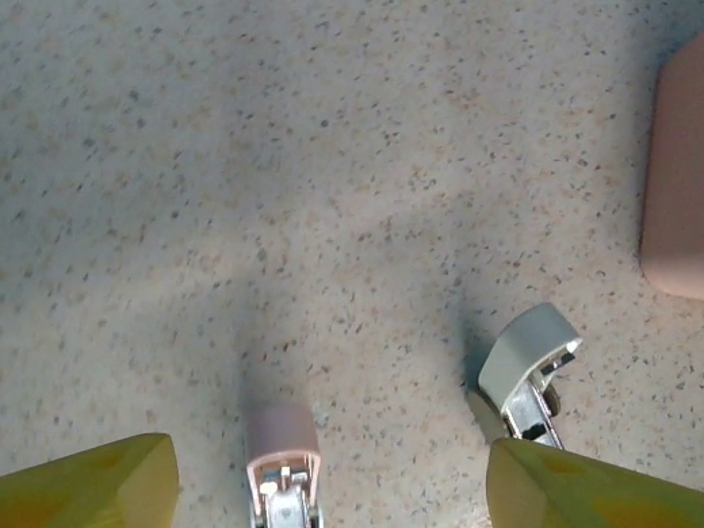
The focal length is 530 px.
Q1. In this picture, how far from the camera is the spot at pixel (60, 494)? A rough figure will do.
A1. about 7 centimeters

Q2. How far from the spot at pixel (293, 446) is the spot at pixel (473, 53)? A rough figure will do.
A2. about 19 centimeters

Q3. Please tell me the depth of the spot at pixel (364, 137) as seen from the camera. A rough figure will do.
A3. about 23 centimeters

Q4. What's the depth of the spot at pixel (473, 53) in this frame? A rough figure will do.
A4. about 24 centimeters

